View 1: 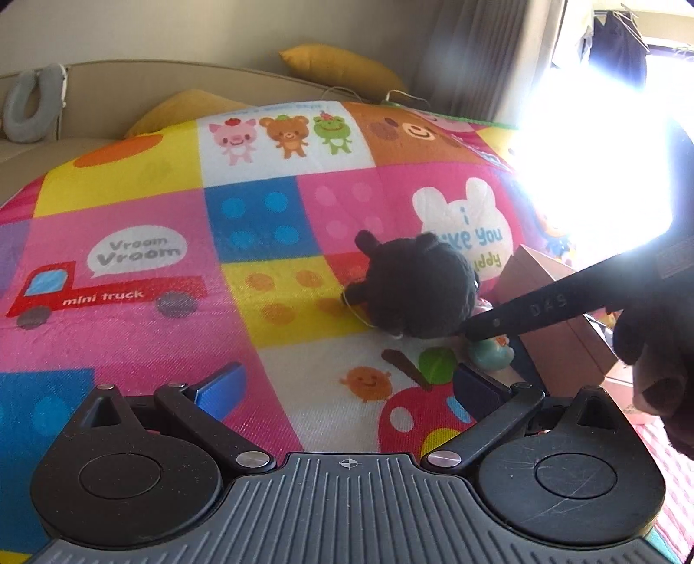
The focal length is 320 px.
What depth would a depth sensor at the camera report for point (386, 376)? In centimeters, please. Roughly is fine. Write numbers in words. twenty centimetres
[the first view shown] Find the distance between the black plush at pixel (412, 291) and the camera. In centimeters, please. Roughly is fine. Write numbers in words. twenty-two centimetres
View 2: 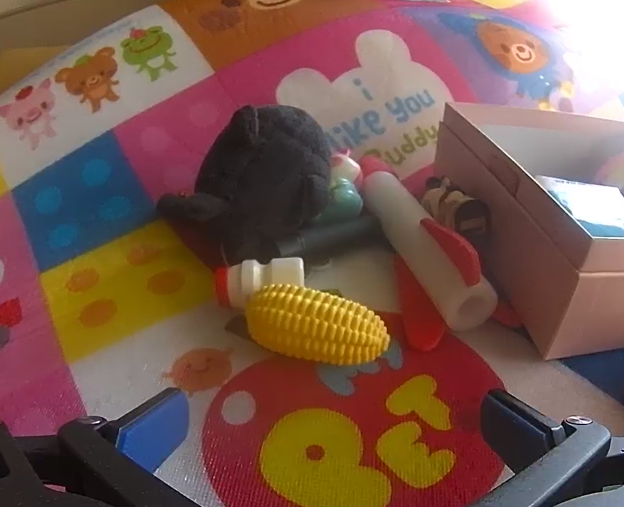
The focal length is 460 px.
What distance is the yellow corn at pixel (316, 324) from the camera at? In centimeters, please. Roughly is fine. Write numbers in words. twenty centimetres
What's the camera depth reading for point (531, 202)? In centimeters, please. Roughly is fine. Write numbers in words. twenty-one centimetres
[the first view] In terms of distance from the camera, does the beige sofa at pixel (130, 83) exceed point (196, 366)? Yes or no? yes
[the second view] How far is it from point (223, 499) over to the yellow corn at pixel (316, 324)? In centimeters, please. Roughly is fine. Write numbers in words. eight centimetres
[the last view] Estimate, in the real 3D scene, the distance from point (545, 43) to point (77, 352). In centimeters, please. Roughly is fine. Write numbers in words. fifty-two centimetres
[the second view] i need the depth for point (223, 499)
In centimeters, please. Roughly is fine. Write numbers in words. fifteen centimetres
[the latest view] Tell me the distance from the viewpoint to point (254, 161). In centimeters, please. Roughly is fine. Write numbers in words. twenty-four centimetres
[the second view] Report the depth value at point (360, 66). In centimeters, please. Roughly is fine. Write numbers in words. thirty-eight centimetres
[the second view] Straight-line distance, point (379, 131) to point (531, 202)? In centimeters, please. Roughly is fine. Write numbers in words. eighteen centimetres
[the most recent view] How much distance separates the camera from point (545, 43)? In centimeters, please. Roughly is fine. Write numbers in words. forty-three centimetres
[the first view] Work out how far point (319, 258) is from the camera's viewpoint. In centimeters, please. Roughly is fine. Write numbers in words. thirty centimetres
